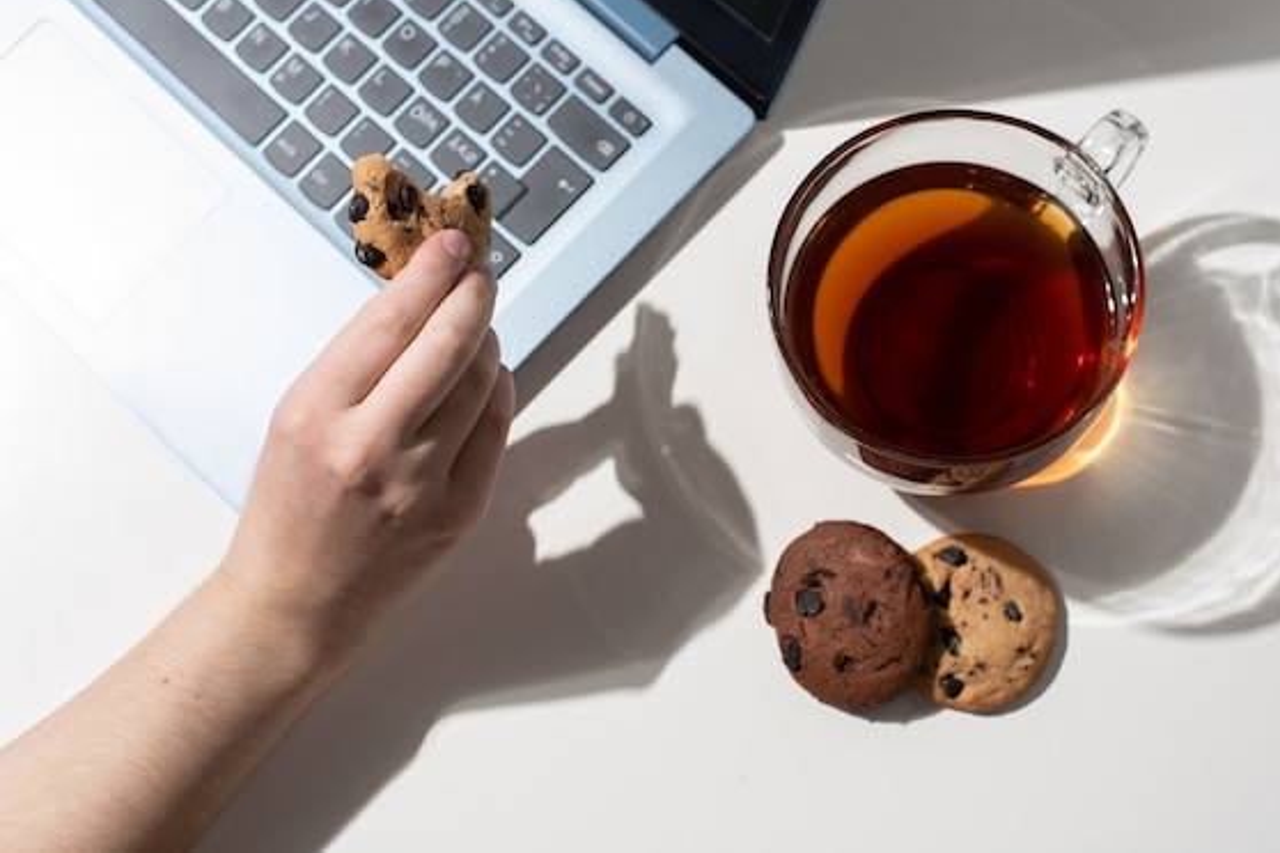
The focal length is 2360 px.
How far would I have to move to get from the keyboard key at (189, 56) to the glass cup of tea at (957, 294) in a straight line? Answer in centimetres. Answer in a sentence.
Answer:
The real-world distance between the keyboard key at (189, 56) and the glass cup of tea at (957, 294) is approximately 29.5 centimetres.
What's the range from the camera to the keyboard key at (189, 56)? Answer in centimetres. Answer in a sentence.
Answer:
The keyboard key at (189, 56) appears at a camera distance of 86.7 centimetres.
From the camera, how far is the point at (888, 567)? Answer in centimetres. Answer in a sentence.
Answer:
From where the picture was taken, the point at (888, 567) is about 81.8 centimetres away.
Please estimate how far the point at (315, 218) lies from the point at (1040, 631). Answer in centimetres. Answer in a sentence.
Answer:
Taking depth into account, the point at (315, 218) and the point at (1040, 631) are 29.9 centimetres apart.
From where this photo was taken, how far away is the glass cup of tea? Answer in centimetres. Answer in a sentence.
Answer:
Looking through the camera, the glass cup of tea is about 84.1 centimetres away.
does the point at (1040, 631) sit further than 40 centimetres away from the lens
True or false?
Answer:
true
